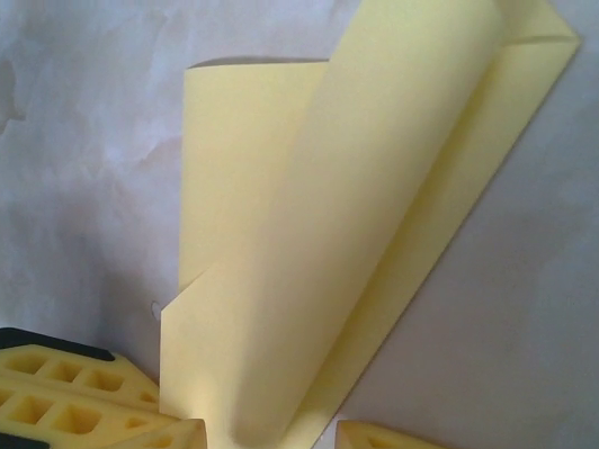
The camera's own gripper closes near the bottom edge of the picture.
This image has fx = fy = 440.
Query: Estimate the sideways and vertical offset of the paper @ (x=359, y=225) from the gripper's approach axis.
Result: 16mm to the right and 46mm up
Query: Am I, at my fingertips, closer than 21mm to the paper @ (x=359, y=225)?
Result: no
